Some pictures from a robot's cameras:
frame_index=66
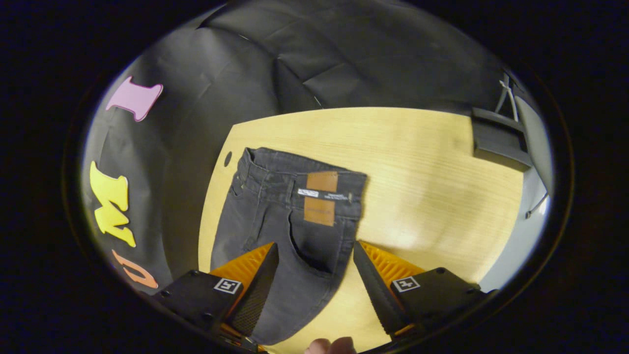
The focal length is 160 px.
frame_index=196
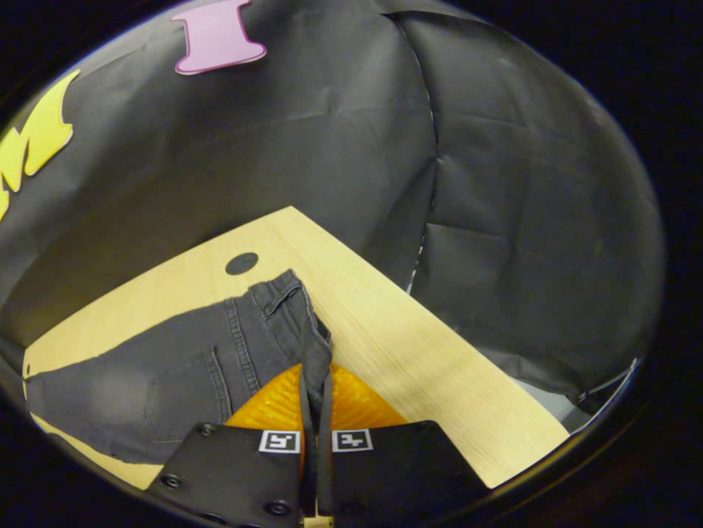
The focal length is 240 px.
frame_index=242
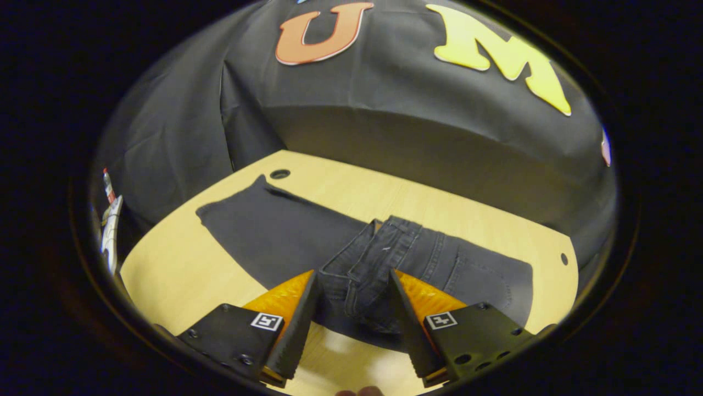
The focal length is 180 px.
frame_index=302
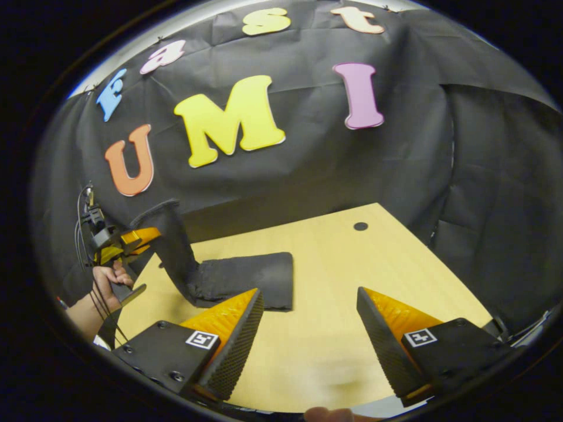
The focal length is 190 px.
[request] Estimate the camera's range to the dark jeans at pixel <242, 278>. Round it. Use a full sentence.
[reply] From the lens, the dark jeans at pixel <242, 278> is about 48 cm away.
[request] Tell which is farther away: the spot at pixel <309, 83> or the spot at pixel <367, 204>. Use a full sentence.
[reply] Looking at the spot at pixel <309, 83> and the spot at pixel <367, 204>, the one further back is the spot at pixel <367, 204>.
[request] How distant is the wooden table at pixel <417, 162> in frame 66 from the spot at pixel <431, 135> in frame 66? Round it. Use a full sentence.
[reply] The vector from the spot at pixel <431, 135> in frame 66 to the wooden table at pixel <417, 162> in frame 66 has a length of 4 cm.
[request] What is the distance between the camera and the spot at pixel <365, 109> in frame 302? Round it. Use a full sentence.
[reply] The camera sees the spot at pixel <365, 109> in frame 302 at a depth of 51 cm.
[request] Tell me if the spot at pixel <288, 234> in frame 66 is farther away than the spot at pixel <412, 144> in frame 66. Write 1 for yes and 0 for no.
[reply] 1
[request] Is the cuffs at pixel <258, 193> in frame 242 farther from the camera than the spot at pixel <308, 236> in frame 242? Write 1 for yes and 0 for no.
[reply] 1
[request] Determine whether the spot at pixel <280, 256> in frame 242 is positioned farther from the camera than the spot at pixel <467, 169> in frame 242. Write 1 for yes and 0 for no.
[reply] 0
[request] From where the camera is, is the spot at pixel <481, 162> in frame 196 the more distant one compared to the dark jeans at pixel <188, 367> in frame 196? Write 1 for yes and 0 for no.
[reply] 1
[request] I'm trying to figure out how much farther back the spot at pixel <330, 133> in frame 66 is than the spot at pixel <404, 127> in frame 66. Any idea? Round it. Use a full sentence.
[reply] The range offset of the spot at pixel <330, 133> in frame 66 beyond the spot at pixel <404, 127> in frame 66 is 6 cm.
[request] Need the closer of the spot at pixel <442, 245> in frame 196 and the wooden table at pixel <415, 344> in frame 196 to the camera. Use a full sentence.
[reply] The spot at pixel <442, 245> in frame 196 and the wooden table at pixel <415, 344> in frame 196 differ in depth, and the closer of them is the wooden table at pixel <415, 344> in frame 196.
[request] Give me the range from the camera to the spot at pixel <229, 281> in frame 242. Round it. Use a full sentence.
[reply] Relative to the camera, the spot at pixel <229, 281> in frame 242 sits at a depth of 17 cm.
